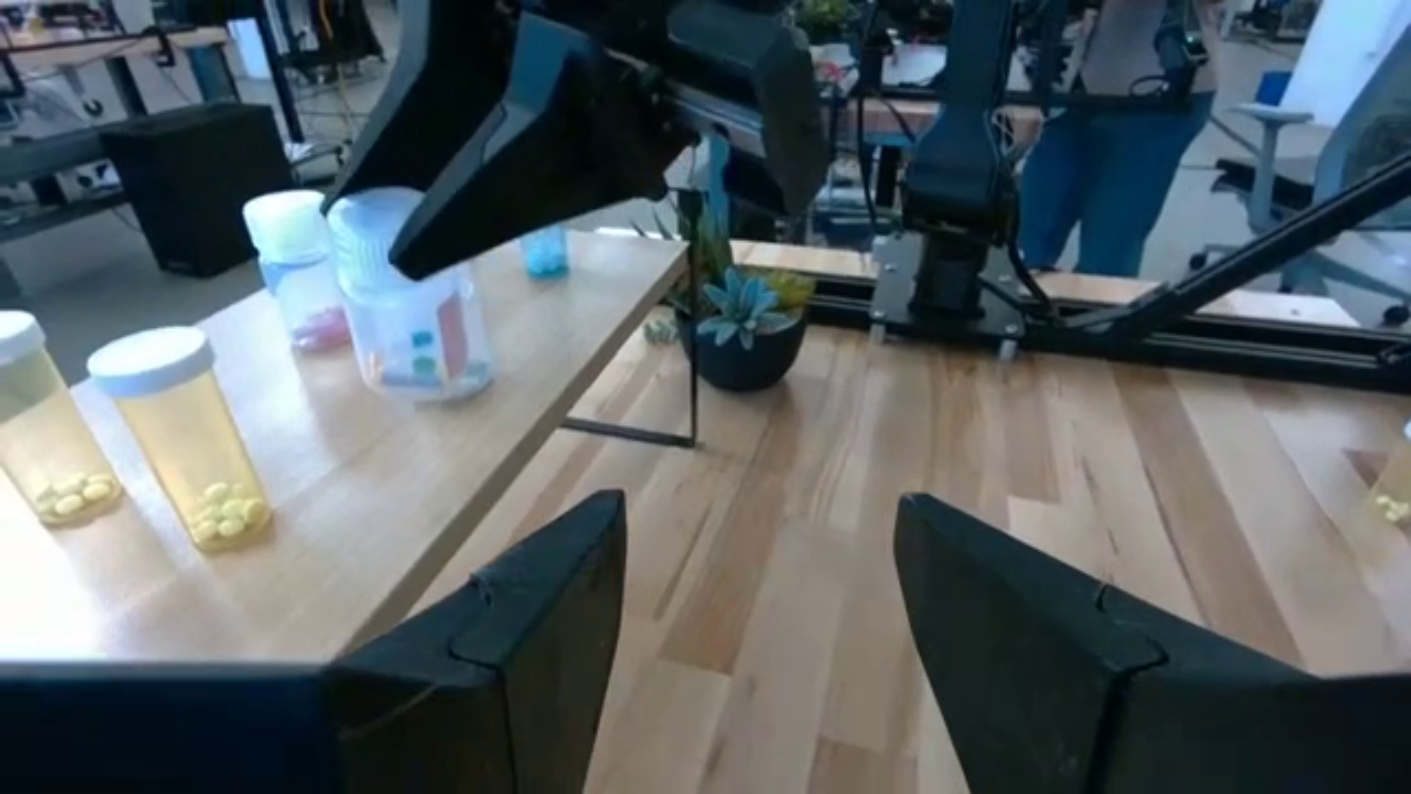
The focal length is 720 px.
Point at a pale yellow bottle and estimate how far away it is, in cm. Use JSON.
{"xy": [155, 367], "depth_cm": 18.2}
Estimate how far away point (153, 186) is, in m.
2.751
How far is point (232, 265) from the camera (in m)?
2.975
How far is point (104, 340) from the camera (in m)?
2.418
